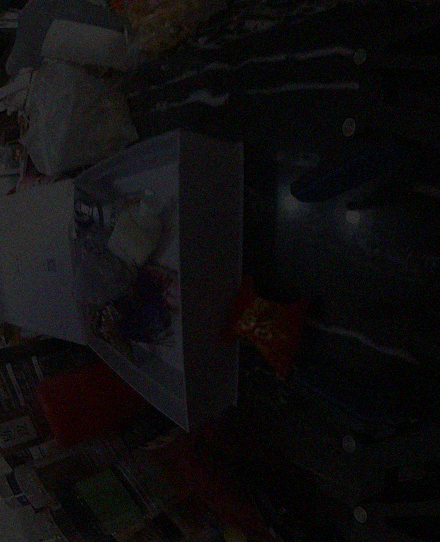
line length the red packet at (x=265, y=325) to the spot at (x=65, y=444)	12 in
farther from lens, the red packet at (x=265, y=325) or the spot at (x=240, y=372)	the spot at (x=240, y=372)
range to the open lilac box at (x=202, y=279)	7 in
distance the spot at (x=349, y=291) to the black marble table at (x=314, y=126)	4 in
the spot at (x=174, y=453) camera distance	9 in
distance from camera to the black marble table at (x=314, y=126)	6 in
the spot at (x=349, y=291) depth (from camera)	6 in
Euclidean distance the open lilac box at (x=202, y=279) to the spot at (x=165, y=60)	10 in
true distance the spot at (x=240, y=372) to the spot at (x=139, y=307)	5 in
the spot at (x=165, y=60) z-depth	9 in
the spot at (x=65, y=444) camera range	10 in
